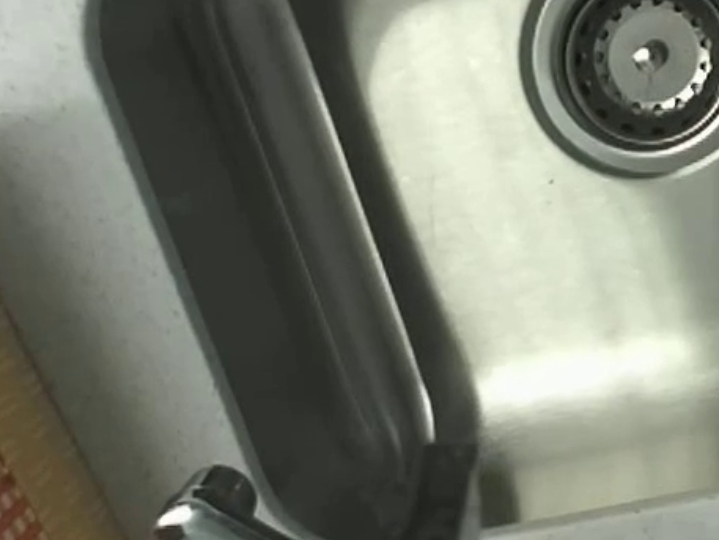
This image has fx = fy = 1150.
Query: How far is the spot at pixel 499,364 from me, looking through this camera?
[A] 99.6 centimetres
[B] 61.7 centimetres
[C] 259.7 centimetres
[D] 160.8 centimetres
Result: B
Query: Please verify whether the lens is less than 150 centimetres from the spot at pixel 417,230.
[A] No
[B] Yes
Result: B
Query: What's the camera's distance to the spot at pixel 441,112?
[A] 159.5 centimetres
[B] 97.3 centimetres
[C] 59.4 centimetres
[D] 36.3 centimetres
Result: C
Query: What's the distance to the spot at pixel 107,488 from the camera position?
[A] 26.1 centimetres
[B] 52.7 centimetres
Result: B
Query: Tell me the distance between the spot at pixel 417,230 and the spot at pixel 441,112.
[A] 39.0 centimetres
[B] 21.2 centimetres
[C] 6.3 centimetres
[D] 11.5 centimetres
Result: C
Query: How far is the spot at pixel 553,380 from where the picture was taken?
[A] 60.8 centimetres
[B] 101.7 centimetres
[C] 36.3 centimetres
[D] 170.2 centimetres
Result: A
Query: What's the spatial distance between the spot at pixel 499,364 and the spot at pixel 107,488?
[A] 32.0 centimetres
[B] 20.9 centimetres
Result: B
